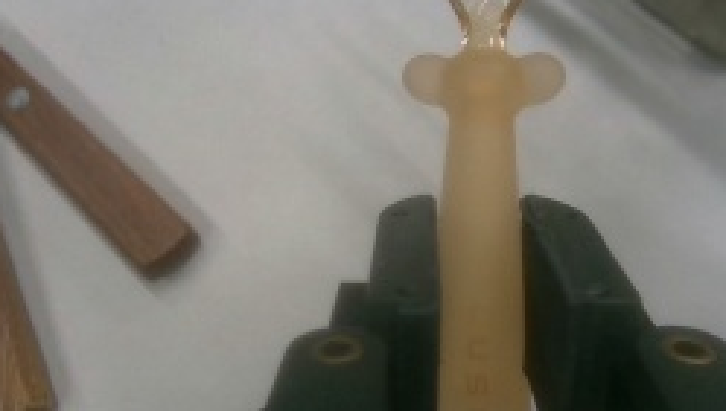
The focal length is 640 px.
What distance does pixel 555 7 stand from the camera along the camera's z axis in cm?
17.2

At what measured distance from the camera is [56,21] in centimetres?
19.6

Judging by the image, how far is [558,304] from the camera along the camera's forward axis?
0.233 feet

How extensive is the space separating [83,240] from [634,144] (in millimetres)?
145

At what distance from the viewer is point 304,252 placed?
0.162 m

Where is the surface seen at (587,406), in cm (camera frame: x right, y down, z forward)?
(2.5, 2.3, 6.9)

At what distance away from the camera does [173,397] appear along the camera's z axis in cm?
15.6

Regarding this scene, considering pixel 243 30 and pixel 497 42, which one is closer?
pixel 497 42

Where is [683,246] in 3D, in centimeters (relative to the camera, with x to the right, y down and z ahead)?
(7.8, 1.0, 14.7)

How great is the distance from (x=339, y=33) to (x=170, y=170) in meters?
0.060

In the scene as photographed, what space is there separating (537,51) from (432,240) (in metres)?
0.104

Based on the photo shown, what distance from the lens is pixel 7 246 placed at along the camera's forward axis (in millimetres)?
172

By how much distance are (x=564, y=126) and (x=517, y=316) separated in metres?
0.094

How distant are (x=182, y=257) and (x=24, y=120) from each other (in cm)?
5.4

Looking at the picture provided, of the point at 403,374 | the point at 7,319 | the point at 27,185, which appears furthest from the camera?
the point at 27,185

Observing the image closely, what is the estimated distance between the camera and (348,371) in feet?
0.215

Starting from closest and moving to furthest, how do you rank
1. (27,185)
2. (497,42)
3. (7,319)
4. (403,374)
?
(403,374), (497,42), (7,319), (27,185)

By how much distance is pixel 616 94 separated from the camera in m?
0.162

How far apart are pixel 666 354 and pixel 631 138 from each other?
0.347 ft

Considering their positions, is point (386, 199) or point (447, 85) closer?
point (447, 85)

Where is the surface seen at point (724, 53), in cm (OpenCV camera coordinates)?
(9.4, -3.9, 15.5)

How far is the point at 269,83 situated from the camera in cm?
17.9
